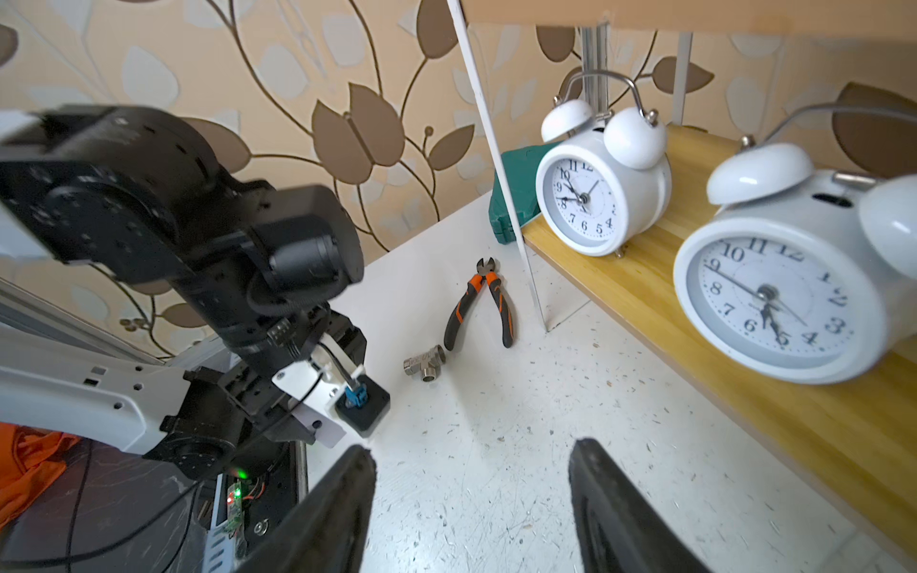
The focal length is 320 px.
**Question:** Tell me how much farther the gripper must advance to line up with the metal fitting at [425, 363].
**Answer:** 26.5cm

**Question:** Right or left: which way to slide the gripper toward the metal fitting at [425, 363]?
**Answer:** Left

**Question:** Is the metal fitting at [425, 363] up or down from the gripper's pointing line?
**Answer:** Down

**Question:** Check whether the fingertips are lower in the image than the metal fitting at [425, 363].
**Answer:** Yes

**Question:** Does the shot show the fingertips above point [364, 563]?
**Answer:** Yes

